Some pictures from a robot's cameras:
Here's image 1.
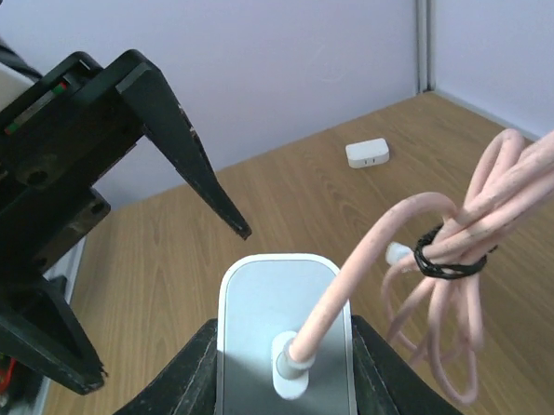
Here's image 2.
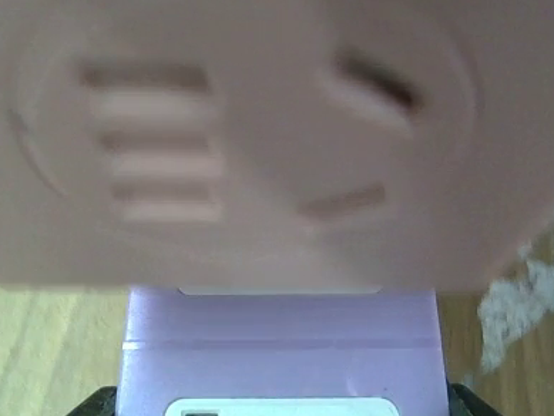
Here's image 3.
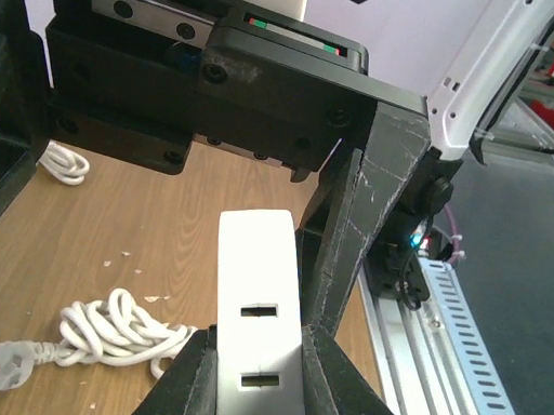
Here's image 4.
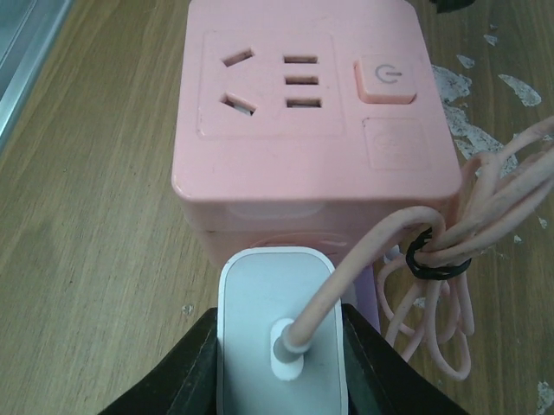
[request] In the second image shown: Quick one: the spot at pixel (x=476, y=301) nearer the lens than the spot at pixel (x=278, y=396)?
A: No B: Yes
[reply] A: No
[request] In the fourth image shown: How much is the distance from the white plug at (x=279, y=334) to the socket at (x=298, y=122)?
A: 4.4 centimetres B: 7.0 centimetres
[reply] A: 4.4 centimetres
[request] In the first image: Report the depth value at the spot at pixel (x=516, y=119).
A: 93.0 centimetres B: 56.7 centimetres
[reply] B: 56.7 centimetres
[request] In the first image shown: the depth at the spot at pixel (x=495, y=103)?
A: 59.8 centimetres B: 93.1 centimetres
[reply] A: 59.8 centimetres
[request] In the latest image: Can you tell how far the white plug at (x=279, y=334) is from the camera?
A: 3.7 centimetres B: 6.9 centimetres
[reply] B: 6.9 centimetres
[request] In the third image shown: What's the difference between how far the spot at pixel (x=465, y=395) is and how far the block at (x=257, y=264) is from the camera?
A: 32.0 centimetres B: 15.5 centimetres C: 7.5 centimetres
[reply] A: 32.0 centimetres
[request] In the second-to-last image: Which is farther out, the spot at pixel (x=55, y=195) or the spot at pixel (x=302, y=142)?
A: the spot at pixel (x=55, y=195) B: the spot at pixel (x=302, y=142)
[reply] A: the spot at pixel (x=55, y=195)
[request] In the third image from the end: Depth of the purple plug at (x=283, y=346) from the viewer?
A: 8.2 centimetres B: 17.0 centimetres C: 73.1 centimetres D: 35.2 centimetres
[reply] A: 8.2 centimetres
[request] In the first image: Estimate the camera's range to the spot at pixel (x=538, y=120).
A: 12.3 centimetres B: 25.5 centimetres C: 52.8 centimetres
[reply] C: 52.8 centimetres
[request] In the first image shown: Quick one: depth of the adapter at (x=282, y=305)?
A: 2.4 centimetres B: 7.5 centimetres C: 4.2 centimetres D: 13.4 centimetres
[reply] B: 7.5 centimetres
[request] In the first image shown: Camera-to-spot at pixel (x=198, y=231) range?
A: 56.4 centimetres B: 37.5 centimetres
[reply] A: 56.4 centimetres
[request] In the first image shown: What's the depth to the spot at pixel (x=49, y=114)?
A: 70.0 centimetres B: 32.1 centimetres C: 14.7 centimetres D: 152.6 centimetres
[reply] C: 14.7 centimetres
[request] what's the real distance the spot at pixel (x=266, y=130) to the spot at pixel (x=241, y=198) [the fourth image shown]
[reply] 1.6 centimetres
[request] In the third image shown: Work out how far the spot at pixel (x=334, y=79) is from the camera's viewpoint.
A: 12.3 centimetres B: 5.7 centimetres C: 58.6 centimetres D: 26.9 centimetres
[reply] A: 12.3 centimetres
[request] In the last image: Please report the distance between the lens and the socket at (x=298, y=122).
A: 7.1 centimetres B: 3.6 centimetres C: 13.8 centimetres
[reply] A: 7.1 centimetres
